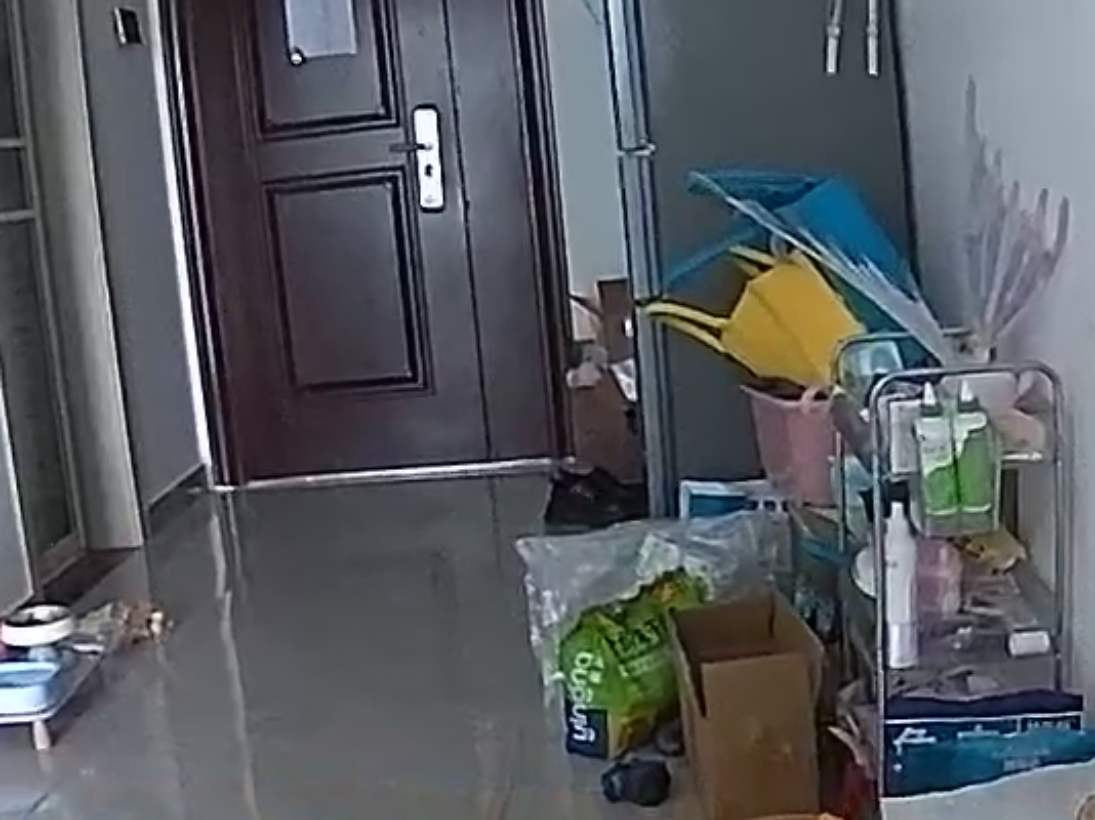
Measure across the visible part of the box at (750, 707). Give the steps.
True size ≈ 20.5 cm
Edges: (681, 713), (820, 702)
Size in the image = sqrt((820 - 681)^2 + (713 - 702)^2) = 139 px
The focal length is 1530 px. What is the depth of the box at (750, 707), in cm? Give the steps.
Depth = focal length * true size / size in the image = 1530 * 20.5 / 139 = 225.6 cm
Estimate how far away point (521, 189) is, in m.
4.527
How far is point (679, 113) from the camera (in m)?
2.801
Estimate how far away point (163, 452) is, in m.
4.487
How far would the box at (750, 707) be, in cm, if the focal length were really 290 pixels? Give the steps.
Depth = focal length * true size / size in the image = 290 * 20.5 / 139 = 42.8 cm
